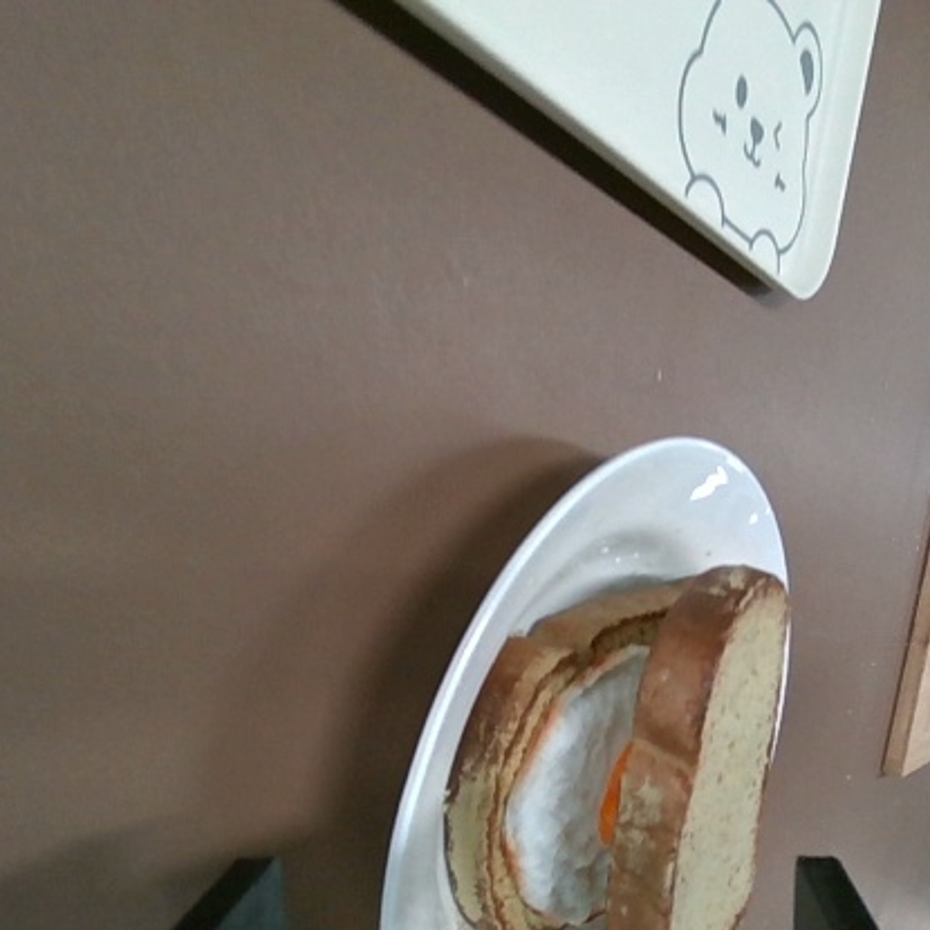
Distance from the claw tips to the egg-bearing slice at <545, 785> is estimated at 3.0 in.
